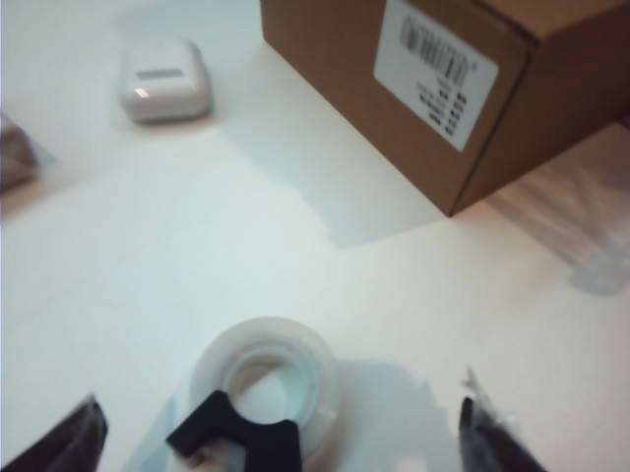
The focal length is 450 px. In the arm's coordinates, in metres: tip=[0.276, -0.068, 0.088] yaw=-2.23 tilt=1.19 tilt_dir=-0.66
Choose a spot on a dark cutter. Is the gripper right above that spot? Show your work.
Dark cutter: pixel (241, 438)
Where the gripper would land: (288, 459)
Gap right in the image ≈ -0.013 m
Gap up in the image ≈ 0.005 m
Image right, in the arm's axes = (cos(yaw), sin(yaw)) = (cos(-2.23), sin(-2.23)) = (-0.612, -0.790)
Image up, in the arm's axes = (-sin(yaw), cos(yaw)) = (0.790, -0.612)
Move = gap right × image right + gap up × image up = -0.013 × (-0.612, -0.790) + 0.005 × (0.790, -0.612) = (0.012, 0.007) m
Target = tip + move = (0.276, -0.068) + (0.012, 0.007) = (0.288, -0.061) m
Distance to move = √(0.012² + 0.007²) = 0.014 m
Lined up (within 0.02 m)? 0.014 < 0.02, so yes
